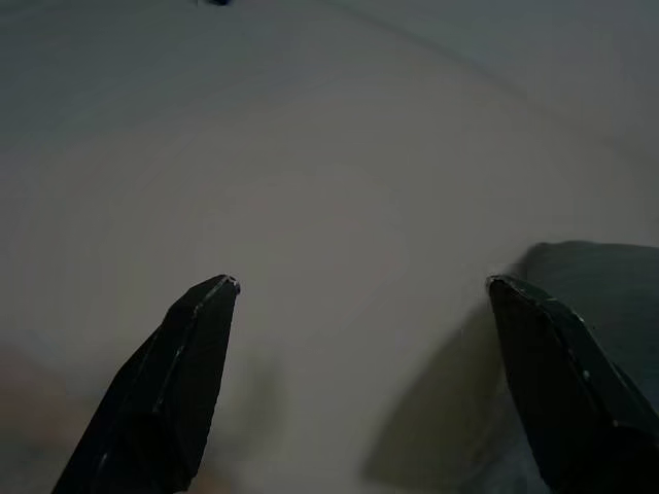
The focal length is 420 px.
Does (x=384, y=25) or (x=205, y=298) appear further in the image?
(x=384, y=25)

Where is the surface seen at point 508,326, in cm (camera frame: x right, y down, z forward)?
(4.2, 1.9, 10.0)

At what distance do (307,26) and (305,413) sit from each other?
77.8cm

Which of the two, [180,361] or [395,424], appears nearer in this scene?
[180,361]

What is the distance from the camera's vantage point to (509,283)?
0.104 metres

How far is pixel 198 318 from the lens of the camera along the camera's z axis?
0.278 ft

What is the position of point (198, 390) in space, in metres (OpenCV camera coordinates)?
(-0.026, 0.028, 0.081)

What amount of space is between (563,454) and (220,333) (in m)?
0.073

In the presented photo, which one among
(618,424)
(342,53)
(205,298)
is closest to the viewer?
(618,424)

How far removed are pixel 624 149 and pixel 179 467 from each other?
1.048 metres

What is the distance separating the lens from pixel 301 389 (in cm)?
31.1

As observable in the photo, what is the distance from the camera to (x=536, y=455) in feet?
0.277

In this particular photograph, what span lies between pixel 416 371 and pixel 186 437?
29.3 centimetres

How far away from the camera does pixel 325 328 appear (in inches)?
13.73

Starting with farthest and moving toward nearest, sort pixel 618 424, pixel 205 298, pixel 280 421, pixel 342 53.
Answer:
pixel 342 53
pixel 280 421
pixel 205 298
pixel 618 424

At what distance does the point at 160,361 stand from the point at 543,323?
7.4 cm

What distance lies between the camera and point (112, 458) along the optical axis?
0.204ft

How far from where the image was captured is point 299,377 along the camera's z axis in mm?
316

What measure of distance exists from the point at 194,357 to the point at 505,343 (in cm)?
7.2

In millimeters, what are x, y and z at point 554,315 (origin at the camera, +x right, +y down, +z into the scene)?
(45, 14, 85)

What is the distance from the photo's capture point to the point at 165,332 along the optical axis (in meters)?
0.081

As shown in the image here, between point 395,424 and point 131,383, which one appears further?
point 395,424

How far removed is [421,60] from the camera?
853 millimetres
